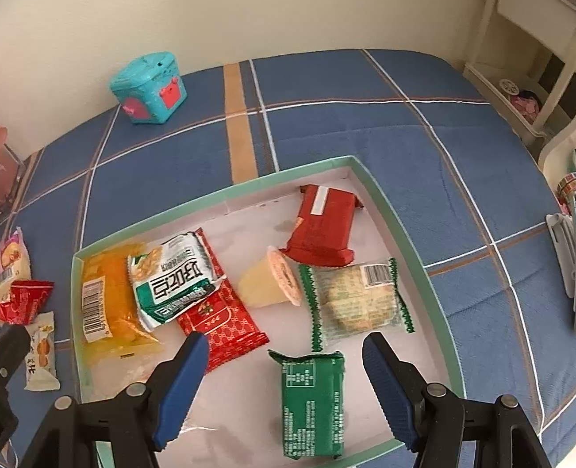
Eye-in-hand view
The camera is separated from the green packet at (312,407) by 15 cm.
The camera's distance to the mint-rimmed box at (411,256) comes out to 20 cm.
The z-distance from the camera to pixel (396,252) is 21 cm.
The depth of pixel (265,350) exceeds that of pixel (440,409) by 14 cm.
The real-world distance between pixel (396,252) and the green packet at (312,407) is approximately 14 cm.
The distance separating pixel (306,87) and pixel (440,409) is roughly 37 cm.
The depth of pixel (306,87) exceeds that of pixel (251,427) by 17 cm.
